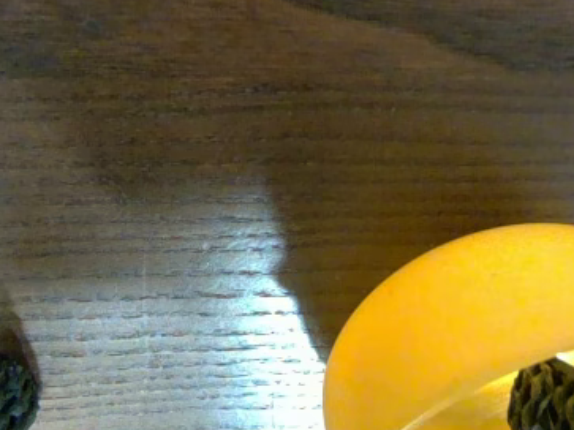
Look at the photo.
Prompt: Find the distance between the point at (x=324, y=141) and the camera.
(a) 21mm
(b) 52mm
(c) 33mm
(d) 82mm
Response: d

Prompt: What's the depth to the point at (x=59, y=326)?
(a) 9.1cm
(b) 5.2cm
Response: a

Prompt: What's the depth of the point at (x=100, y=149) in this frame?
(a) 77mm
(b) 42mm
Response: a

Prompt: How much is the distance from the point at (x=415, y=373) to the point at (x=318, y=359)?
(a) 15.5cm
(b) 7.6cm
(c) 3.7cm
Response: c

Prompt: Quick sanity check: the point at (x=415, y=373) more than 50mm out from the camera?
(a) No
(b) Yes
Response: b

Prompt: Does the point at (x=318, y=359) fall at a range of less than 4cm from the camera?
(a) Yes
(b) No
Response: b

